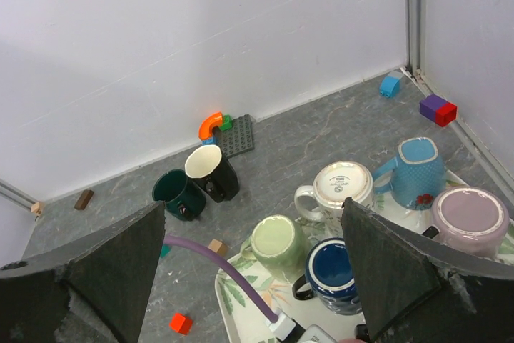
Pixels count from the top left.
- Do I correct left or right to get aligned with the pale green mug at [277, 246]?
= right
- Do I correct left or right to get aligned with the blue mug at [416, 184]?
= right
- Do I correct left or right to get aligned with the lilac mug at [470, 218]?
= right
- How much does the wrist need to advance for the fingertips to be even with the lilac mug at [470, 218]? (Unit: cm) A rough figure will do.
= 12
- How much further along its pointing direction must the tool tip go to reach the level of the pale green mug at [277, 246]? (Unit: cm) A rough figure will do.
= 12
- From the fingertips, how far forward (along the gripper axis) is the blue mug at [416, 184]? (Unit: cm) A rough figure will do.
= 20
